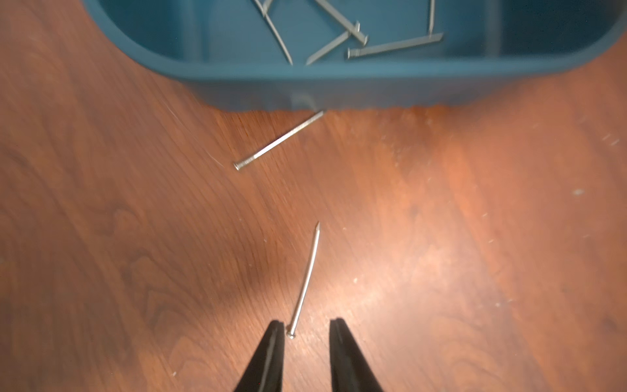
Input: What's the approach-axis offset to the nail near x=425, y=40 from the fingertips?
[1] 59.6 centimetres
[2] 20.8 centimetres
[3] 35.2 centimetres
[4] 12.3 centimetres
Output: [4]
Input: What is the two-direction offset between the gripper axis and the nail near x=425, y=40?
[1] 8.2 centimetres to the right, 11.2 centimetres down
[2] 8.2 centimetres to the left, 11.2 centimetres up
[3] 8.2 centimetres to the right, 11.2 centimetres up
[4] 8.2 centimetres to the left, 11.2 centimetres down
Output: [3]
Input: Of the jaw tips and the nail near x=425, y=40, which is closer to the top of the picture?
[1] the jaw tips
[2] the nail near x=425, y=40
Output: [2]
